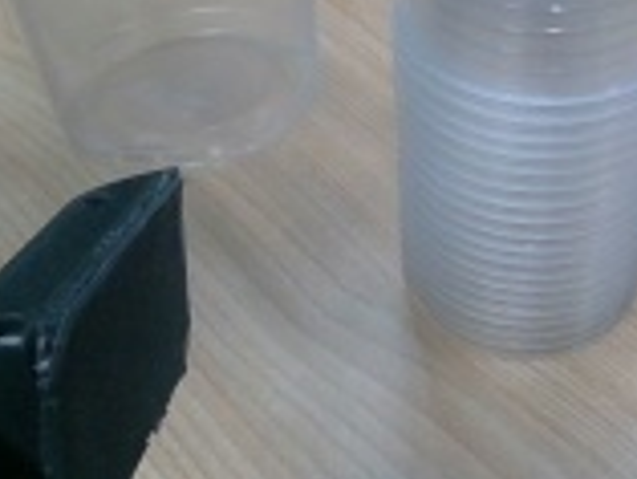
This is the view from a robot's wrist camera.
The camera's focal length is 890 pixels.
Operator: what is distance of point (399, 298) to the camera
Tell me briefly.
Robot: 26.4 centimeters.
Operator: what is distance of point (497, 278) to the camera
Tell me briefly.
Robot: 22.3 centimeters.
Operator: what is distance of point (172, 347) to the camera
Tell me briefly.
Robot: 10.0 centimeters.
